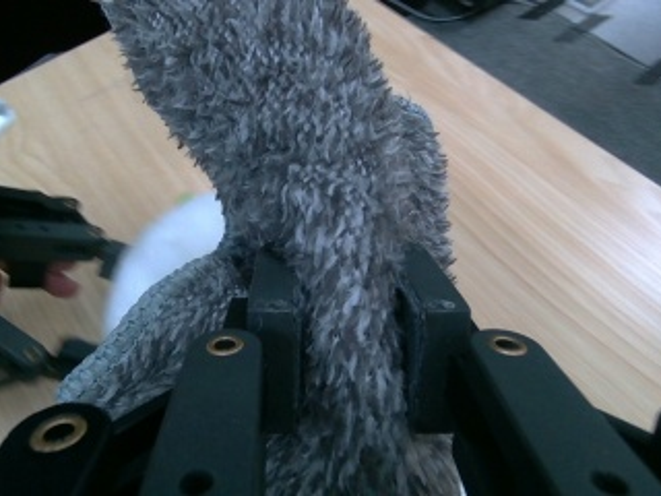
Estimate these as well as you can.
Estimate the distance between the camera and the spot at (569, 158). Measure in inches. -> 14.0 inches
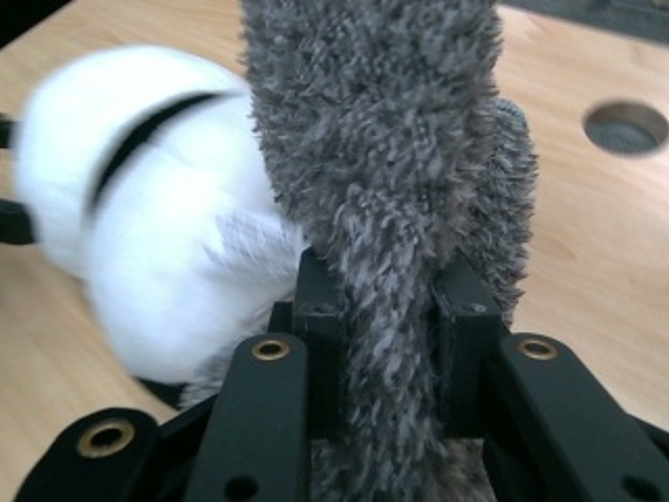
Estimate the distance between the camera and the spot at (364, 233). Measure in inches. -> 3.2 inches
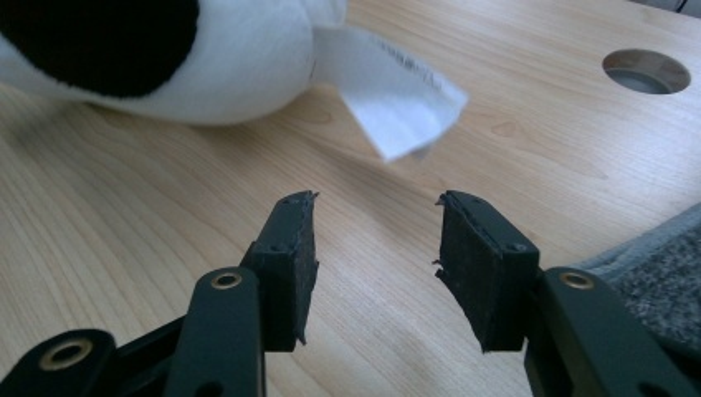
Estimate the distance between the camera and the spot at (619, 227). Measure in inches. -> 6.7 inches
